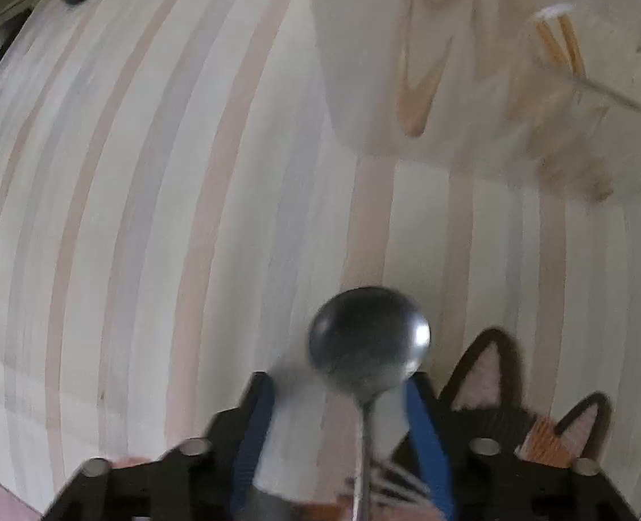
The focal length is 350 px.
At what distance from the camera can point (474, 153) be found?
111 mm

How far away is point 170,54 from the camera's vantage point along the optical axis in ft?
0.47

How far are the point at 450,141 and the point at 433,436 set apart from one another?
0.09 m

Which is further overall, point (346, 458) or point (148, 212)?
point (148, 212)

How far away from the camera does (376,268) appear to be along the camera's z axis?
0.12 metres

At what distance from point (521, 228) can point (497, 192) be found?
1.7cm

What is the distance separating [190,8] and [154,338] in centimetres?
17.7

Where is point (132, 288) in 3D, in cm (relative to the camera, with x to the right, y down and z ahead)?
(-7.3, 0.9, 12.1)

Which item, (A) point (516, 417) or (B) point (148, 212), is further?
(B) point (148, 212)

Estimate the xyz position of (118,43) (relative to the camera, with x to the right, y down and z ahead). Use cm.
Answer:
(-12.0, -13.0, 15.1)

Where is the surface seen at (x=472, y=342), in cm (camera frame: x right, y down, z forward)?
(5.3, 2.8, 11.1)

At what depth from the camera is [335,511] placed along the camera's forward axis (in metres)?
0.10

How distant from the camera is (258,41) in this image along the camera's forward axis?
0.462 feet

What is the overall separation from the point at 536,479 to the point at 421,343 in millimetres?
55

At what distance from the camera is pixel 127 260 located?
123 millimetres

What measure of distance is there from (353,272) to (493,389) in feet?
0.22

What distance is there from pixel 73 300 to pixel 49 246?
0.03 m

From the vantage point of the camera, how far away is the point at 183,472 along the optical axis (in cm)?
6.2

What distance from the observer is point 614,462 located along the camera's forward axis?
0.309 feet

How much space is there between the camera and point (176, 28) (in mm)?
148
